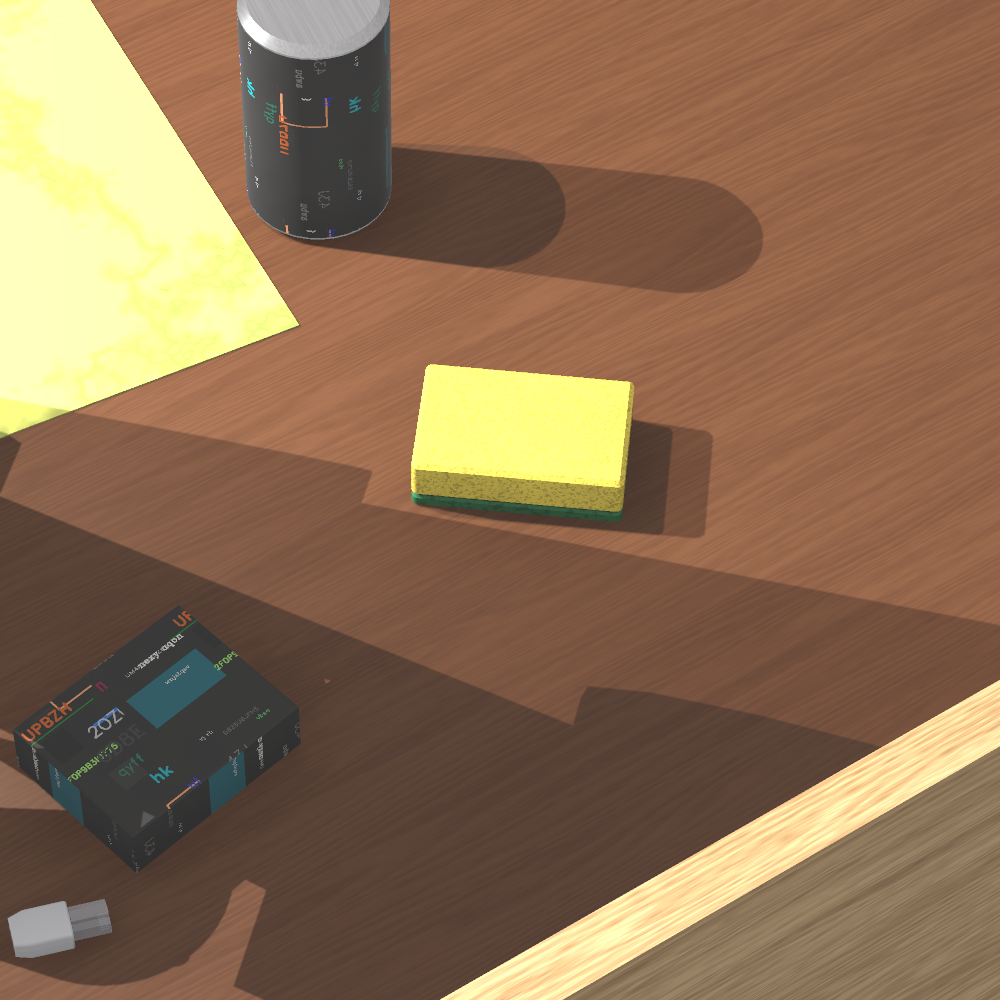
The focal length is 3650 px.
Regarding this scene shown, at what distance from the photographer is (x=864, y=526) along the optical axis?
61.02 inches

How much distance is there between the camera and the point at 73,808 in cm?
144.6

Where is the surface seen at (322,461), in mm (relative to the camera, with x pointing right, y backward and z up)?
(-76, -1567, 17)

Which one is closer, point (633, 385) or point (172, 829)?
point (172, 829)

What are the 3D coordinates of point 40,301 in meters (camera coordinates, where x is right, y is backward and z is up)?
(-0.204, -1.621, 0.088)

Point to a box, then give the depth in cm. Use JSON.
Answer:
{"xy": [157, 737], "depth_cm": 144.4}

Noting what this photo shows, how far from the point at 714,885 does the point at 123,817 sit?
1.237 feet

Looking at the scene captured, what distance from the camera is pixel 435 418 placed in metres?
1.549

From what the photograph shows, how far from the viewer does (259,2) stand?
5.142ft

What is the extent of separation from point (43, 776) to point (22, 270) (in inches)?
11.07

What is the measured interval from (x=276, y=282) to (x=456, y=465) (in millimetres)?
152

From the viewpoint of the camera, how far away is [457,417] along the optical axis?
61.00 inches

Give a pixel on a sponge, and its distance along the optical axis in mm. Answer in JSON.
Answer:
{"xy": [522, 443], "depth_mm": 1541}

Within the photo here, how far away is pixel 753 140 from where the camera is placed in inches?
66.55

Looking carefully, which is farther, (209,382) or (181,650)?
(209,382)

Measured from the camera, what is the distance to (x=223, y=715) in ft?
4.760

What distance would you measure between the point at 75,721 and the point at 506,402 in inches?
9.45

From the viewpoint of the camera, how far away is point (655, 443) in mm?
1577

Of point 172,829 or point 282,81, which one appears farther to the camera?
point 282,81
